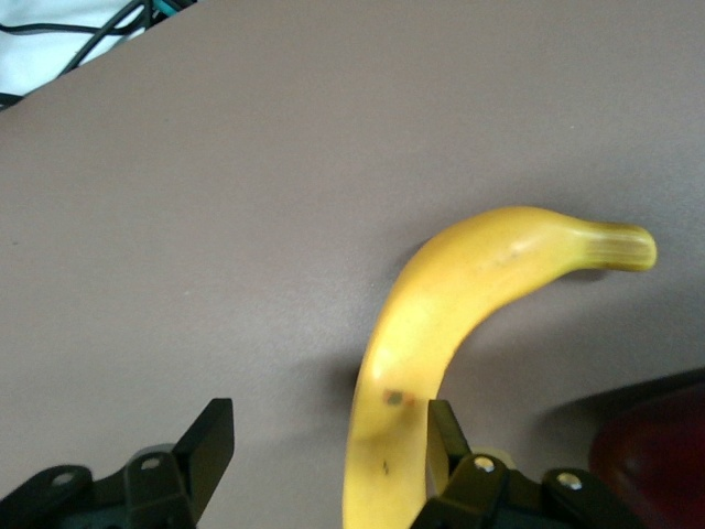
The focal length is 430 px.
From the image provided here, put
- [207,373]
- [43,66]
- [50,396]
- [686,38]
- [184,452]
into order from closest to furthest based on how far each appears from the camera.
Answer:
[184,452] → [686,38] → [207,373] → [50,396] → [43,66]

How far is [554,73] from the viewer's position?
18.5 cm

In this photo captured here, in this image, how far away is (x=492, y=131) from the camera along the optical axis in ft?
0.625

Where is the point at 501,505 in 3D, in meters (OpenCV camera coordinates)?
(0.034, 0.056, 0.100)

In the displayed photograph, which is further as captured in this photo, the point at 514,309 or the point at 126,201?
the point at 126,201

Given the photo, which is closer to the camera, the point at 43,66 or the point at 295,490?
the point at 295,490

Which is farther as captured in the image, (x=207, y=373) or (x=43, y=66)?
(x=43, y=66)

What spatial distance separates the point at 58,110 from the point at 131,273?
0.359 ft

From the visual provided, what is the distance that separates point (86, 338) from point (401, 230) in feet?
0.612

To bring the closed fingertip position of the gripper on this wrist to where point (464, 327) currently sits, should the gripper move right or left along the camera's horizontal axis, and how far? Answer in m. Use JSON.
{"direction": "right", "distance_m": 0.051}

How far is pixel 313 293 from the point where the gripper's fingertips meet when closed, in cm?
6.8

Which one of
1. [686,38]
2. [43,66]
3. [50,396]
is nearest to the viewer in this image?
[686,38]

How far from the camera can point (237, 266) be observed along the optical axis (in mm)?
218

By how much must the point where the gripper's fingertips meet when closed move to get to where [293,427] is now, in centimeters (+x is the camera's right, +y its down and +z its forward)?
(-2.0, 1.5, 4.5)

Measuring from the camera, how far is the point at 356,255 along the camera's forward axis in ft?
0.668

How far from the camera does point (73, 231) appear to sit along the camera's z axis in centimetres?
24.3

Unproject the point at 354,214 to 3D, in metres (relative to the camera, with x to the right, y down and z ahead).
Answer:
(-0.001, -0.026, 0.205)

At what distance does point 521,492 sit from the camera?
0.351ft

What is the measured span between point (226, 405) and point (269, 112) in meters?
0.144

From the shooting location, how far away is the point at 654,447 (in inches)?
5.31

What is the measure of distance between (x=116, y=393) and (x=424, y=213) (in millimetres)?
192

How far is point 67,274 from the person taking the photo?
9.57 inches

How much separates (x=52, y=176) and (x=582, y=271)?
288mm

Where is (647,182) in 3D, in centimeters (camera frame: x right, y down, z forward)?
(12.1, -3.6, 17.6)

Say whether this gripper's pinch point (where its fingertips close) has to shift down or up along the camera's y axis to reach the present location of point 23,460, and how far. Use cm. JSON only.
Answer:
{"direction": "down", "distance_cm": 4.8}

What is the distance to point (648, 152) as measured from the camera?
17.6cm

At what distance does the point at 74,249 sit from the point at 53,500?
186mm
